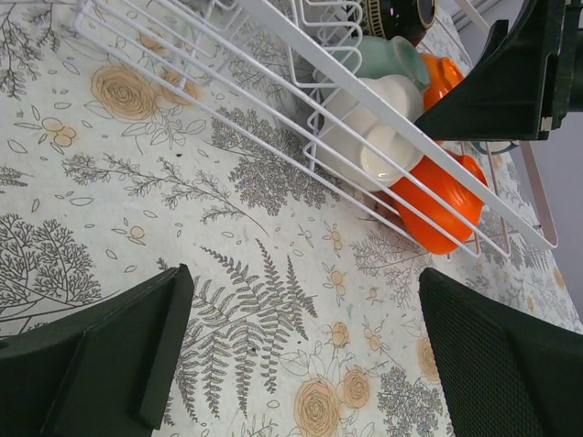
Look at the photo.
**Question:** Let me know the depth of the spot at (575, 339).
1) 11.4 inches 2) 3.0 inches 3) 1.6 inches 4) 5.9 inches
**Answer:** 2

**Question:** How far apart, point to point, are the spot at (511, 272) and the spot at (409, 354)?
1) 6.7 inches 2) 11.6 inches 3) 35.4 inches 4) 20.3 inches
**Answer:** 2

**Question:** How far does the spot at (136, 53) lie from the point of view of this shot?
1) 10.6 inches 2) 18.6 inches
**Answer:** 1

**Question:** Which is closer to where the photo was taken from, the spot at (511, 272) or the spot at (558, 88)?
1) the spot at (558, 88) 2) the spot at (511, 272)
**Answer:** 1

